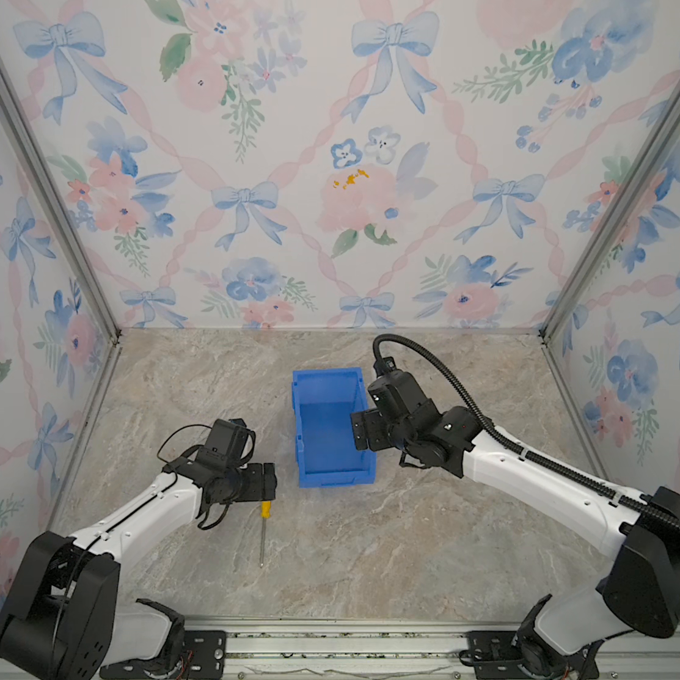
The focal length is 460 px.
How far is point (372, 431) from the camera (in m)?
0.746
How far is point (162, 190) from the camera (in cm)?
96.4
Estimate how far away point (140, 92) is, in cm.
82.2
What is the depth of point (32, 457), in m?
0.908
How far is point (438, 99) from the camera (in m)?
0.828
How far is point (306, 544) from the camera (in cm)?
87.6
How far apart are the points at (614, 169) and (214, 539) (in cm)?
108.4
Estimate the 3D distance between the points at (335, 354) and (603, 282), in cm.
64.2
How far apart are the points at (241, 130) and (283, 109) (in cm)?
8.9
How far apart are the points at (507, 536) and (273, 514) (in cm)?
45.7
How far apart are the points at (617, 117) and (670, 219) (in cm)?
21.4
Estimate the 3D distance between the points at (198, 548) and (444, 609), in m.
0.461
